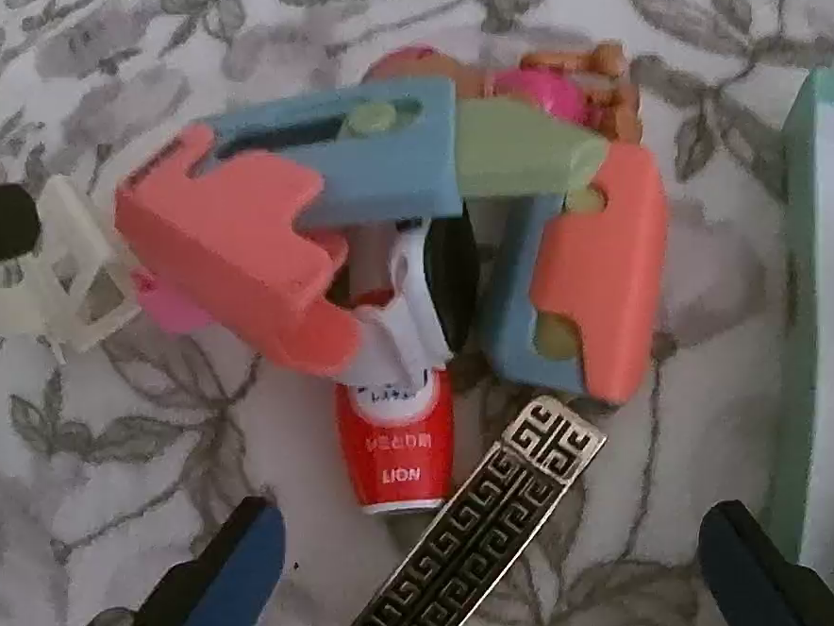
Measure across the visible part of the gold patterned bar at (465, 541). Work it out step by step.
True size ≈ 2.0 cm
Endpoints: (435, 517), (505, 572)
Size in the image = sqrt((505 - 435)^2 + (572 - 517)^2) = 89 px
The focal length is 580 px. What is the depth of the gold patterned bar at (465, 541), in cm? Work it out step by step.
Depth = focal length * true size / size in the image = 580 * 2.0 / 89 = 13.0 cm
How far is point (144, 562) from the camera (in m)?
0.138
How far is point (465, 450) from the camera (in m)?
0.145
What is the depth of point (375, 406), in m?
0.130
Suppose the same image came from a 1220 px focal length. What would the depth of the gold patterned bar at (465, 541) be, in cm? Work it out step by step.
Depth = focal length * true size / size in the image = 1220 * 2.0 / 89 = 27.4 cm
